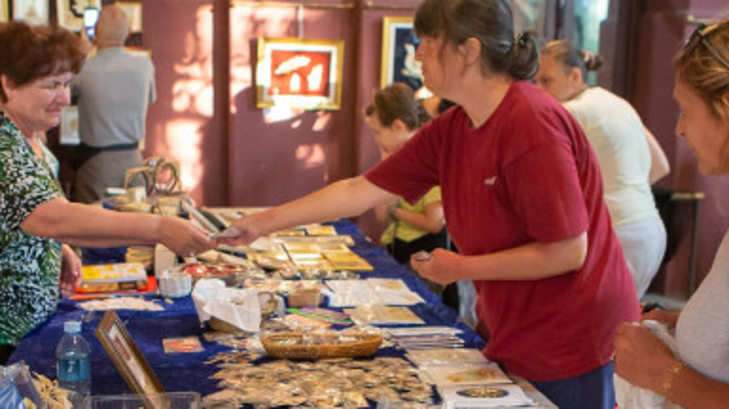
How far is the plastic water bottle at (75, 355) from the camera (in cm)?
275.2
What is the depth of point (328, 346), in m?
3.00
